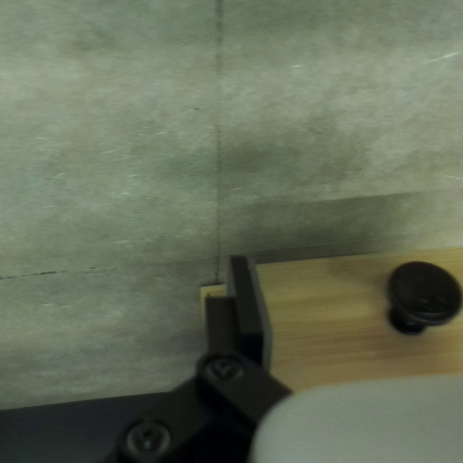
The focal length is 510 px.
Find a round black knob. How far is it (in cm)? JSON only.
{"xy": [423, 288], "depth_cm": 21.3}
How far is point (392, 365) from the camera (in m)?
0.218
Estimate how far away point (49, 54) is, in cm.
22.8
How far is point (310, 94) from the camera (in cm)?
26.1
